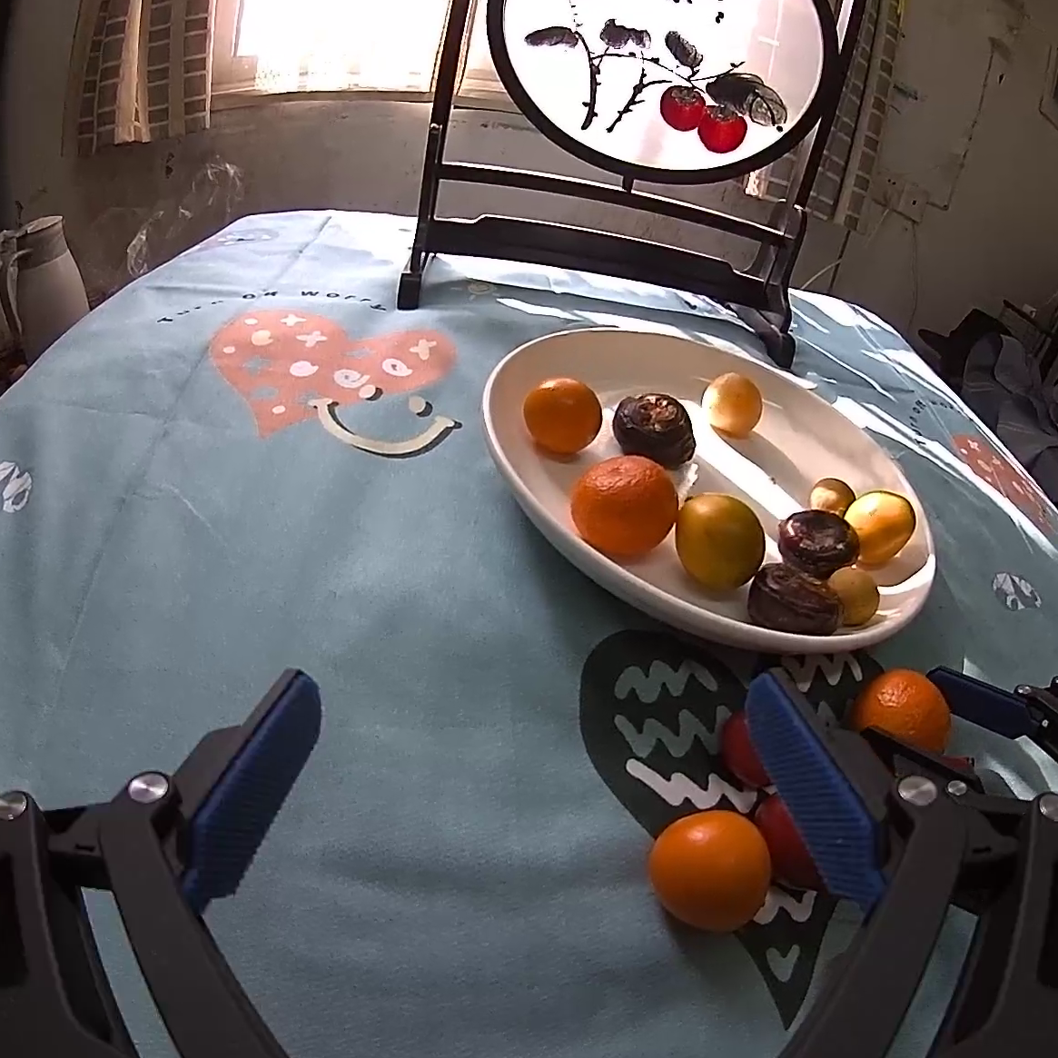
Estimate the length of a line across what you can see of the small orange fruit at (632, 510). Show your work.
Physical span ≈ 4.2 cm
Endpoints: (582, 475), (666, 534)
Apparent span = sqrt((666 - 582)^2 + (534 - 475)^2) = 103 px
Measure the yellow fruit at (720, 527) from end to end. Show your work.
Physical span ≈ 3.9 cm
Endpoints: (720, 494), (720, 589)
Apparent span = 589 - 494 = 95 px
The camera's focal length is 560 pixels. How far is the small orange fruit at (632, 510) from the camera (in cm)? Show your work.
Depth = focal length * physical span / apparent span = 560 * 4.2 / 103 = 22.8 cm
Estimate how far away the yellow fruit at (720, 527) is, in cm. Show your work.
Depth = focal length * physical span / apparent span = 560 * 3.9 / 95 = 23.0 cm
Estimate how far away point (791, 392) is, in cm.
35.6
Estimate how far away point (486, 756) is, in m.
0.170
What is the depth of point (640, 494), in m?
0.220
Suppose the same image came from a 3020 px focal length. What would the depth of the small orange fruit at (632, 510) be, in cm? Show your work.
Depth = focal length * physical span / apparent span = 3020 * 4.2 / 103 = 123.1 cm
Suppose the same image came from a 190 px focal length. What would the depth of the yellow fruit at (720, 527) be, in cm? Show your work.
Depth = focal length * physical span / apparent span = 190 * 3.9 / 95 = 7.8 cm
